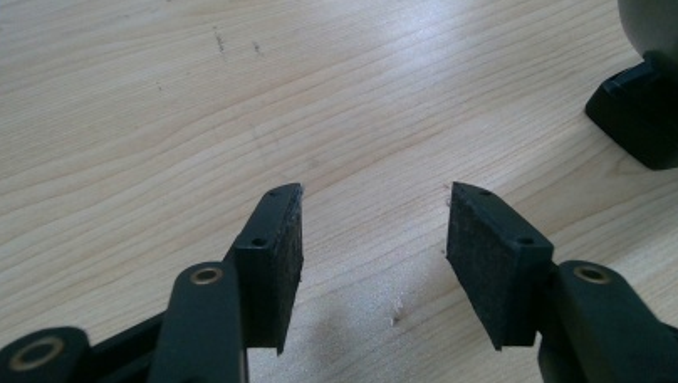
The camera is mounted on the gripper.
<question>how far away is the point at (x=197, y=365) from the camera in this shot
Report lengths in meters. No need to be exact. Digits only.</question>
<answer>0.05</answer>
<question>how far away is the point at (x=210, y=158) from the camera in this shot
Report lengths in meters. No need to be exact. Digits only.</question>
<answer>0.18</answer>
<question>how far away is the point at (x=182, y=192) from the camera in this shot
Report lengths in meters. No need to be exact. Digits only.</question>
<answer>0.17</answer>
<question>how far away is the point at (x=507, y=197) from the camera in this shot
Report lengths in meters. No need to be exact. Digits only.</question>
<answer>0.16</answer>
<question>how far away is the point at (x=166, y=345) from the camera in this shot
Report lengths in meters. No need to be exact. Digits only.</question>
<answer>0.05</answer>
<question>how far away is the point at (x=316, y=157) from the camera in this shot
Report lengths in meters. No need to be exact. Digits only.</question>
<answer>0.18</answer>
